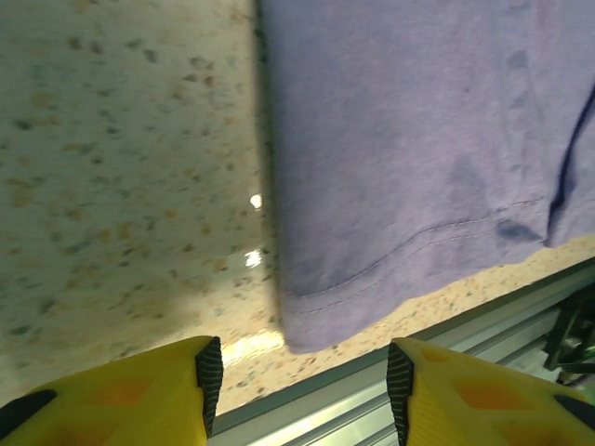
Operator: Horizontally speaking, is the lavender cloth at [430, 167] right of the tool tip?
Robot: Yes.
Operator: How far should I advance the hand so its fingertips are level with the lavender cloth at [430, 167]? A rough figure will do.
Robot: 2 in.
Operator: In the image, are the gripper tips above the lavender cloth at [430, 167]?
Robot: No.
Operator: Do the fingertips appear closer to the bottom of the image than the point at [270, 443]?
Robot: No.
